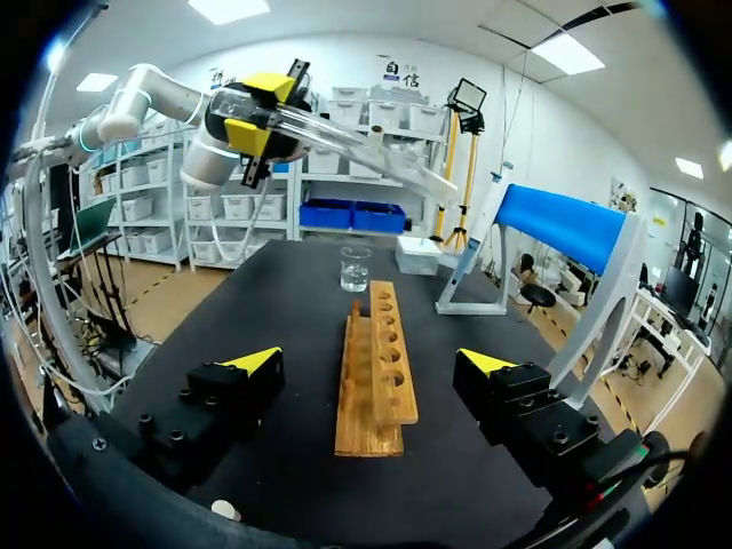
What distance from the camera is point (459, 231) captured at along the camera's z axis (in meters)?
2.03

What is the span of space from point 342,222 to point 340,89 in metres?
1.14

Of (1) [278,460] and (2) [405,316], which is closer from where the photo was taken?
(1) [278,460]

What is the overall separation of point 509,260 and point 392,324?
0.978 feet

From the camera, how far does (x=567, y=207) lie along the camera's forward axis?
0.21m

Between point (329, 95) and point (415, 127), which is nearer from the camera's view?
point (415, 127)

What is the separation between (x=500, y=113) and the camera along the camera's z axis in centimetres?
197.1

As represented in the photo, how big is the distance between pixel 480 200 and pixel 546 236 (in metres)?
2.43

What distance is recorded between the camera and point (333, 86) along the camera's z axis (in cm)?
188.9

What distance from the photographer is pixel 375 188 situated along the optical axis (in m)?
2.33

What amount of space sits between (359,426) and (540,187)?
3156 millimetres

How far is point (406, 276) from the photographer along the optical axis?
61.5 centimetres

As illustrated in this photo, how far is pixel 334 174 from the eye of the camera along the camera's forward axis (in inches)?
71.04

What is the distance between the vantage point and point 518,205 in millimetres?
304

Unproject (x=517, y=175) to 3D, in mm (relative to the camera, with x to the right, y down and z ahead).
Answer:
(1682, -1066, 2254)

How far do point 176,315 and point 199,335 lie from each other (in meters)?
1.63

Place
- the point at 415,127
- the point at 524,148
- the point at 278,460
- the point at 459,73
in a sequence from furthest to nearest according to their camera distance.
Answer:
1. the point at 524,148
2. the point at 459,73
3. the point at 415,127
4. the point at 278,460

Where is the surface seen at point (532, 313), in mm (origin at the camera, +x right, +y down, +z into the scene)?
(1576, 444, 1947)

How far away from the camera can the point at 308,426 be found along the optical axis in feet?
0.71

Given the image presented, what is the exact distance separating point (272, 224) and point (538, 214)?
6.496 ft

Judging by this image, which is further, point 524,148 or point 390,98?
point 524,148

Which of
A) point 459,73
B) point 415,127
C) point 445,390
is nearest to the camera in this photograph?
point 445,390

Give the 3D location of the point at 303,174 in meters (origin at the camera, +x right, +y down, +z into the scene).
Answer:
(-0.529, -0.740, 1.751)
